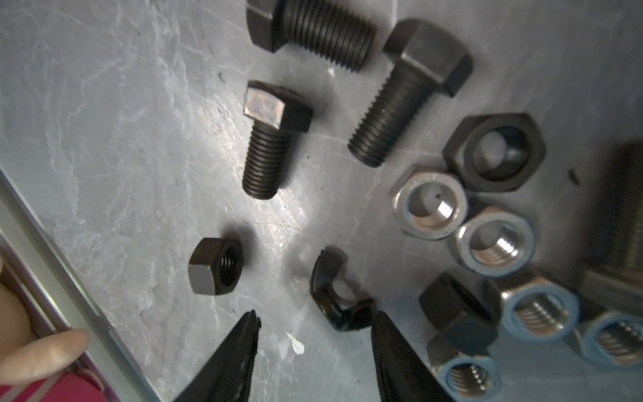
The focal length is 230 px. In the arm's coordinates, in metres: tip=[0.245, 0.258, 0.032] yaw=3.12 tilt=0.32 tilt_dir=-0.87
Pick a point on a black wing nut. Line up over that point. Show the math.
Black wing nut: pixel (334, 295)
Spot straight below the gripper: (313, 315)
Error right in the picture: about 0.008 m
Error up in the picture: about 0.004 m
Picture right, in the arm's axes = (cos(yaw), sin(yaw)) = (cos(3.12), sin(3.12)) = (-1.000, 0.022)
Picture up, in the arm's axes = (-sin(yaw), cos(yaw)) = (-0.022, -1.000)
Move = error right * picture right + error up * picture up = 0.008 * (-1.000, 0.022) + 0.004 * (-0.022, -1.000) = (-0.008, -0.004) m
Goal = tip + move = (0.245, 0.258) + (-0.008, -0.004) = (0.237, 0.254) m
Distance to move = sqrt((-0.008)^2 + (-0.004)^2) = 0.009 m
Lined up to begin with (within 0.02 m)? 0.009 < 0.02, so yes
